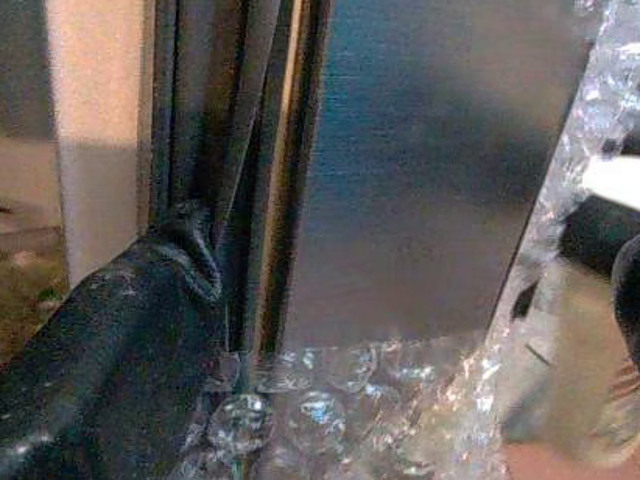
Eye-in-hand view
Query: Which lies at the greater depth: the spot at (181, 175) or the spot at (316, 460)?
Result: the spot at (316, 460)
Query: The spot at (220, 155) — depth, in inches? Roughly is fine. Say it as you would aloud.
Result: four inches
Query: Find the distance between the spot at (273, 217) and the camera. In inches, please. Roughly is fine. Say it as you would aloud.
Result: four inches
Query: Depth estimate for the spot at (154, 215), please. In inches, please. Roughly is fine. Say it as you would aloud.
Result: four inches
Query: So how far away from us is the spot at (184, 7) in this picture, in inches? Roughly is fine. Say it as you would aloud.
Result: four inches
Query: How far from the camera would you say the spot at (432, 38) is, in inches? Roughly is fine. Say it as you would aloud.
Result: four inches
Query: how far the spot at (316, 460) from the spot at (273, 217)
In inches, please. Roughly is fine. Say it as you would aloud.
Result: two inches
